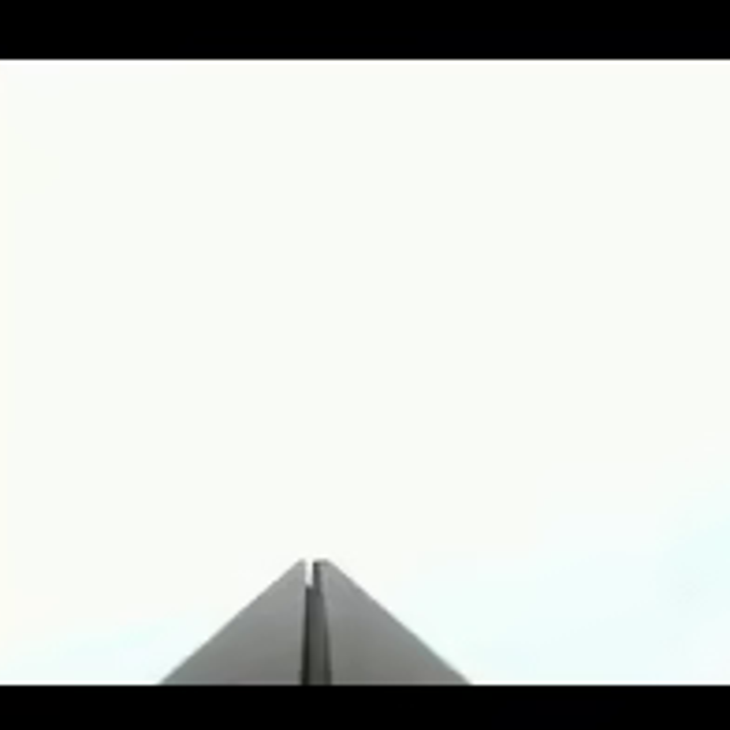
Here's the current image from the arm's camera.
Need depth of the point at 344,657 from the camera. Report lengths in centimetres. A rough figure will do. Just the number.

14

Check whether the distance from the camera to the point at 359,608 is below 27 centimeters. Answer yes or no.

Yes

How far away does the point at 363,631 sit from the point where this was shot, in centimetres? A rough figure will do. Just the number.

15

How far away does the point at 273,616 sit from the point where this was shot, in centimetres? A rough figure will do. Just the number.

15

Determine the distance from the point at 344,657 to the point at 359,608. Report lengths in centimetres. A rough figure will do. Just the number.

2

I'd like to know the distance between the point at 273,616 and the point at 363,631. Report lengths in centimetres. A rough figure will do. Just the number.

2

